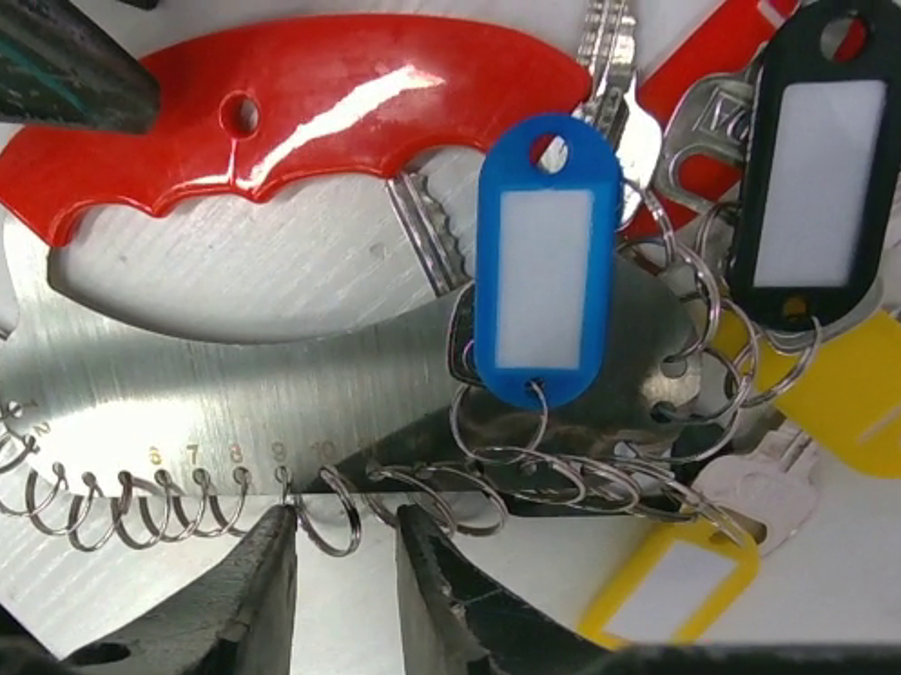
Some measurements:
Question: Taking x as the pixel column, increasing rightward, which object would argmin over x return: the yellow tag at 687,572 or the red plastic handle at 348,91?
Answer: The red plastic handle.

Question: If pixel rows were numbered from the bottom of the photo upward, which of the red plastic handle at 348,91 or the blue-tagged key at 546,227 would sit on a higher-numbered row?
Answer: The red plastic handle.

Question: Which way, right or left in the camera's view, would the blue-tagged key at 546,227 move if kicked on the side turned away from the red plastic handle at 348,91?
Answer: Left.

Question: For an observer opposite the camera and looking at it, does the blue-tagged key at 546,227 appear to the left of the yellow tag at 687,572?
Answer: No.

